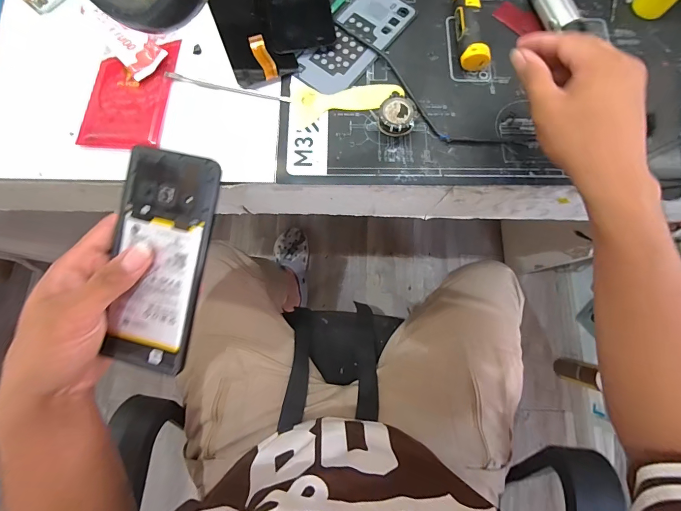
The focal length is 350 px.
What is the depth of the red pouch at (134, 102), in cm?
39.1
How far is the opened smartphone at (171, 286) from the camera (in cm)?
26.4
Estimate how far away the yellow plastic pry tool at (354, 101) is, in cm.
38.5
